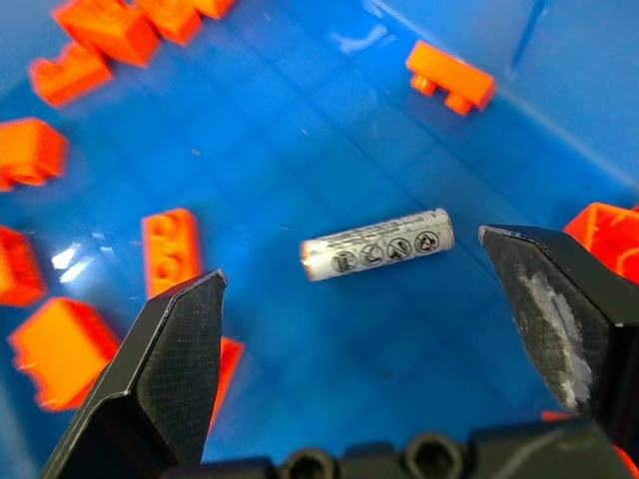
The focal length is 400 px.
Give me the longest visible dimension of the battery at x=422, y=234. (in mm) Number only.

51

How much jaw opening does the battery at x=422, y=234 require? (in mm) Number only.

14

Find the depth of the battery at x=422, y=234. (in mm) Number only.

132

